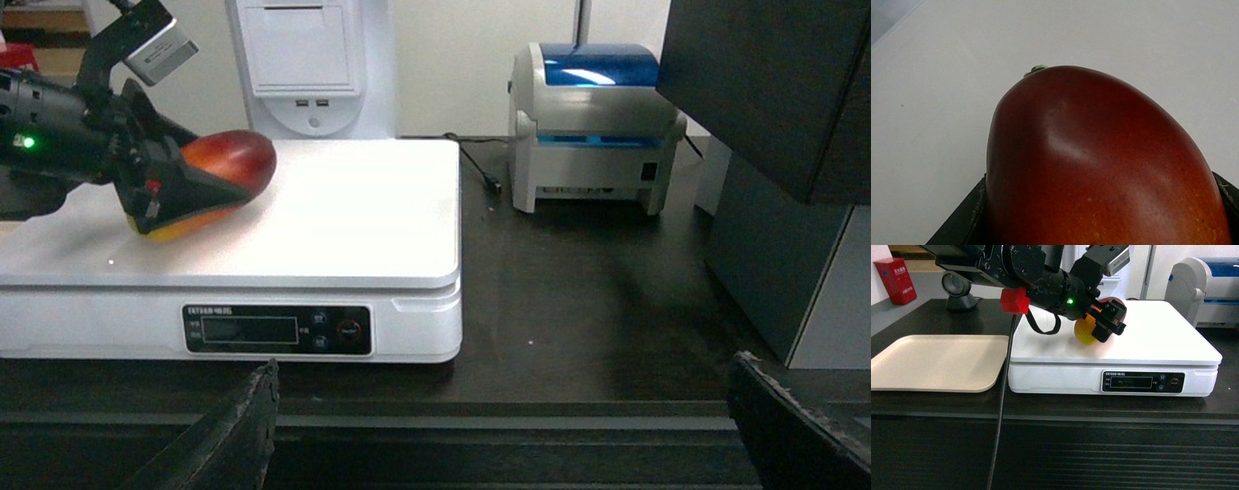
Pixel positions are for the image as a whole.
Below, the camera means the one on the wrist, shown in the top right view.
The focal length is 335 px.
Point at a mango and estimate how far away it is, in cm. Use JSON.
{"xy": [1104, 191], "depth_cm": 6.8}
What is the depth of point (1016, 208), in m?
0.072
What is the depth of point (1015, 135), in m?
0.080
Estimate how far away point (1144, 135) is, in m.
0.076
